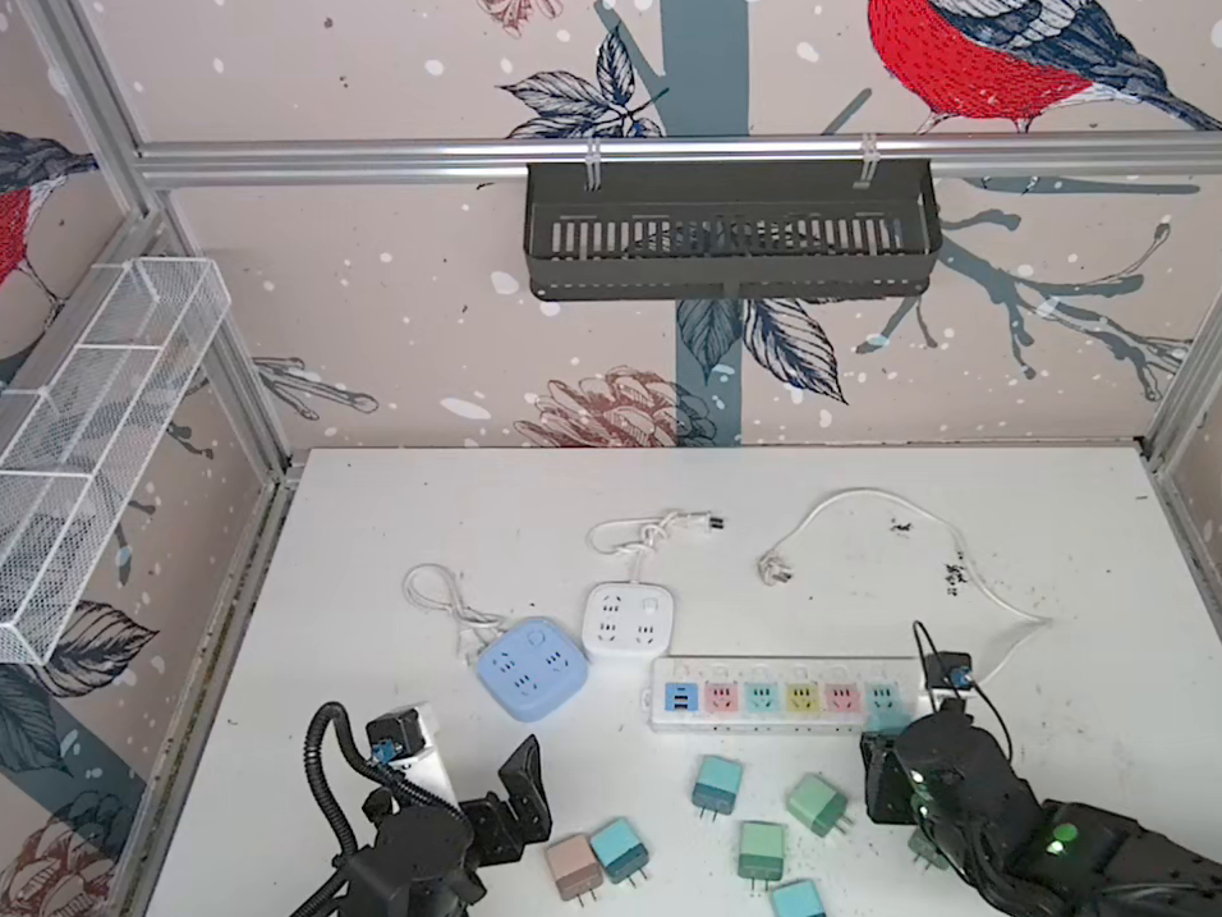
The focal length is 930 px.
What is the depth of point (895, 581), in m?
1.102
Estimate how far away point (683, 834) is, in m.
0.901
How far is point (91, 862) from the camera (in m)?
0.899
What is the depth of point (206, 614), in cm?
113.6
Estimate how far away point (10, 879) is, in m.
0.795
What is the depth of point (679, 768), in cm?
94.8
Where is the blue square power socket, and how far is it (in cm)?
(536, 666), 100.1 cm
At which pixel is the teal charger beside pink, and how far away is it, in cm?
(620, 849), 87.1 cm
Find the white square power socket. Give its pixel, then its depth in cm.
(620, 617), 103.9 cm
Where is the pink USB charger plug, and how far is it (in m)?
(574, 869), 0.864 m
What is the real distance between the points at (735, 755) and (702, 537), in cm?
28.7
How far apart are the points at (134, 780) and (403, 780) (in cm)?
50.2
